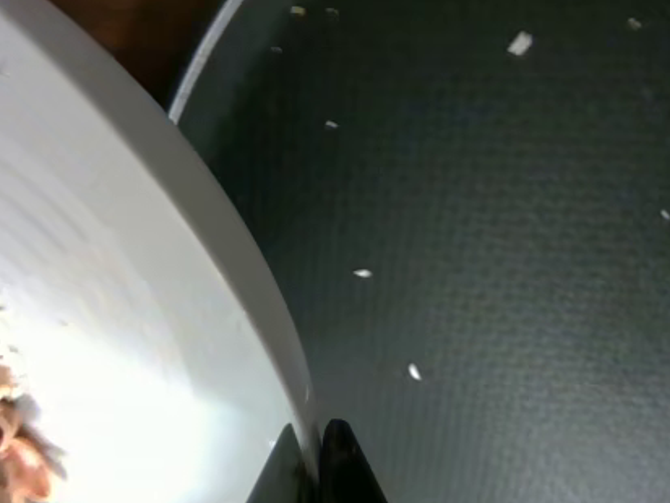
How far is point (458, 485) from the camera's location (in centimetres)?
21.5

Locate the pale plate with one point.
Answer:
(46, 213)

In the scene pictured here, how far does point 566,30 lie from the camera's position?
162 mm

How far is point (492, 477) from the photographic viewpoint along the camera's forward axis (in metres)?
0.214

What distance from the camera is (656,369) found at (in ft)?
0.642

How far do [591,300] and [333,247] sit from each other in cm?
9.4

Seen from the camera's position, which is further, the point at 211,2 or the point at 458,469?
the point at 458,469

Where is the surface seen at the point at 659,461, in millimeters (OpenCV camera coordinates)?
(129, 83, 208)

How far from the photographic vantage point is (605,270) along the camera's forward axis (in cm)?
18.5

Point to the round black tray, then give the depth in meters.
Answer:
(581, 262), 0.185 meters

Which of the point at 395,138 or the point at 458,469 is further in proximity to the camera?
the point at 458,469

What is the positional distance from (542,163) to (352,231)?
67 millimetres

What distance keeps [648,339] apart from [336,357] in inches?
4.49

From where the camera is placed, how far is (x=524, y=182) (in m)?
0.178

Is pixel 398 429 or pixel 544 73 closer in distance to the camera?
pixel 544 73

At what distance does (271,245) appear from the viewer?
0.187 metres

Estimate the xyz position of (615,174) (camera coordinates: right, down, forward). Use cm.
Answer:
(9.2, -2.5, 17.5)

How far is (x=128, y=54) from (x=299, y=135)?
0.208ft

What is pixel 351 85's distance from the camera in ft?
0.559
